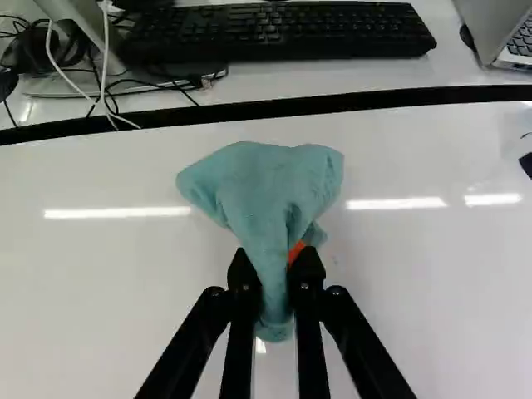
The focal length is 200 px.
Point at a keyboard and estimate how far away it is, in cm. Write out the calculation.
Location: (274, 32)
Endpoints: (126, 36), (426, 27)
Span in pixels = sqrt((426 - 126)^2 + (36 - 27)^2) = 300 px
True span ≈ 43.1 cm
Distance = focal length * true span / span in pixels = 200 * 43.1 / 300 = 28.7 cm
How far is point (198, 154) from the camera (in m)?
0.26
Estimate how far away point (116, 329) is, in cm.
19.2
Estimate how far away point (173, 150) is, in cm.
25.9
